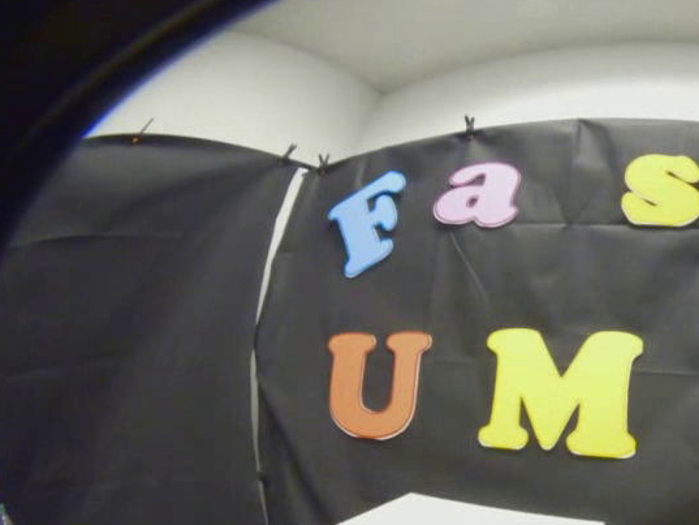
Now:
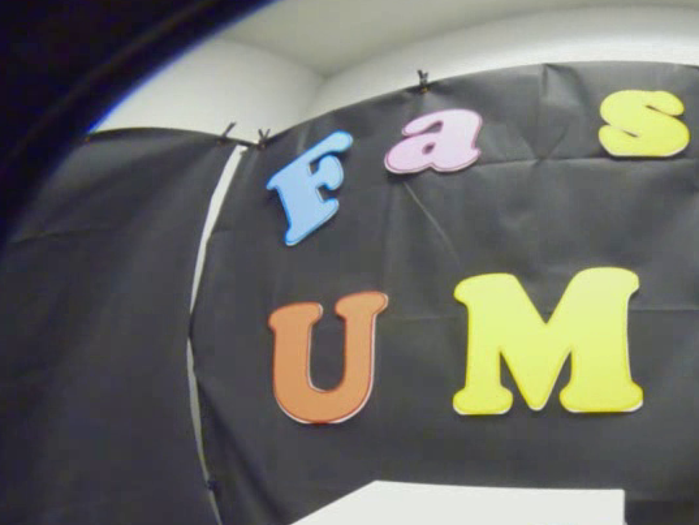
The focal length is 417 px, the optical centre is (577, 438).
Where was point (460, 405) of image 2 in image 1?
[484, 438]
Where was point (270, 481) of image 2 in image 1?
[317, 481]
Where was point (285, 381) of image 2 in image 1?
[339, 398]
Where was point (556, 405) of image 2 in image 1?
[563, 447]
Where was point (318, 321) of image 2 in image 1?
[371, 350]
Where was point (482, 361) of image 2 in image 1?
[505, 403]
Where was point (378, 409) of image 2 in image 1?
[417, 433]
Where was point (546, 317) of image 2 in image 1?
[561, 371]
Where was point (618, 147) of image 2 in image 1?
[638, 215]
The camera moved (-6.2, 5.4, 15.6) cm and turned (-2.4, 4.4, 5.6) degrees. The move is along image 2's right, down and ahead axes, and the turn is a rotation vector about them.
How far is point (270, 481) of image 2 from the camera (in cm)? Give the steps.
In image 1: (317, 481)
Lens distortion: too large to triangulate
Depth by eye ≈ 83.2 cm
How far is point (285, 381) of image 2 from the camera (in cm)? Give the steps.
In image 1: (339, 398)
Lens distortion: too large to triangulate
Depth by eye ≈ 78.9 cm
